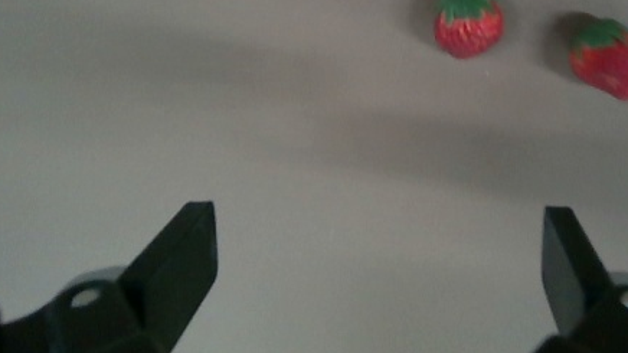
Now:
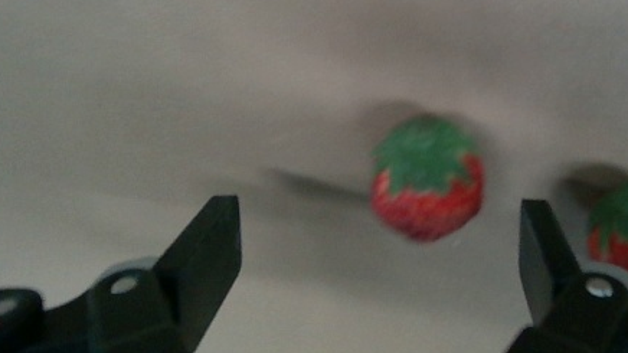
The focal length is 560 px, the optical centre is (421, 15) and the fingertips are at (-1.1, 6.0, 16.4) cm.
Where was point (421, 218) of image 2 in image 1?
[466, 37]
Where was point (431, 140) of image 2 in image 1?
out of view
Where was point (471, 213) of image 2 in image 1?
[495, 38]
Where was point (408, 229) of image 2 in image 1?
[458, 46]
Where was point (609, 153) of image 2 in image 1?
[580, 2]
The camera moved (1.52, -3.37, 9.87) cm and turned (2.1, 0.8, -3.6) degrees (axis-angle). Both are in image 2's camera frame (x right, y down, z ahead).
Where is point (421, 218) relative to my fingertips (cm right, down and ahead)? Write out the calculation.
In image 1: (466, 37)
Lens distortion: small
Without the rotation = (466, 37) rotated by (-2.1, -0.8, 3.6) degrees = (456, 60)
Parallax in y = 60 - 218 = -158 px
Pixels from centre = 60 - 15 = 45 px
Depth = (focal length * move down - pixels from centre * move ahead) / parallax = (560 * (-3.37) - 45 * 9.87) / (-158) = (-1887.2 - 444.15) / (-158) = -2331.35 / (-158) = 14.8 cm
Right of the camera = (x - centre x) * depth / focal length = (421 - 421) * 14.8 / 560 = 0.0 cm
Down from the camera = (y - centre y) * depth / focal length = (218 - 15) * 14.8 / 560 = 5.4 cm
From the fingertips = (right, down, depth) - fingertips = (0.0, 5.4, 14.8) - (-1.1, 6.0, 16.4) = (1.1, -0.6, -1.6) cm
Is that point where the fingertips would close? yes
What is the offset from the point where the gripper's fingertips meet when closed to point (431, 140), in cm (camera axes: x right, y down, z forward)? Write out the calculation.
In image 1: out of view, so can't triangulate
Estimated depth ≈ 14.9 cm
Right of the camera = (x - centre x) * depth / focal length = (431 - 421) * 14.9 / 560 = 0.3 cm
Down from the camera = (y - centre y) * depth / focal length = (140 - 15) * 14.9 / 560 = 3.3 cm
From the fingertips = (right, down, depth) - fingertips = (0.3, 3.3, 14.9) - (-1.1, 6.0, 16.4) = (1.4, -2.7, -1.5) cm
Is that point where the fingertips would close? no
